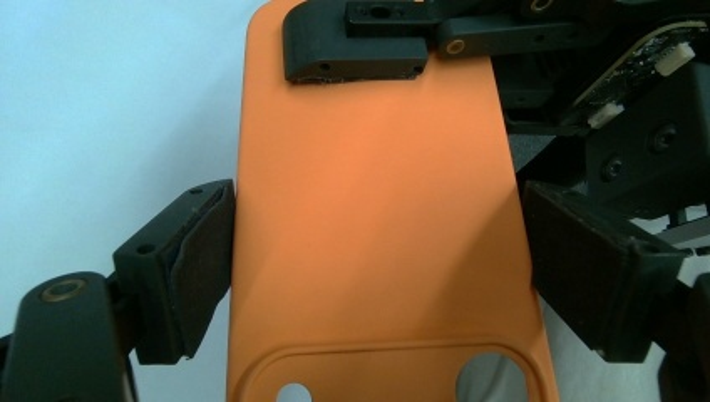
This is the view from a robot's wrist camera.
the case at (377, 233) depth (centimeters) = 8.6
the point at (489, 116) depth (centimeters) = 9.5
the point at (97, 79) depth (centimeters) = 19.2
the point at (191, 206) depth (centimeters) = 7.8
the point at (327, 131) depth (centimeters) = 9.4
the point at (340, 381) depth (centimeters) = 7.8
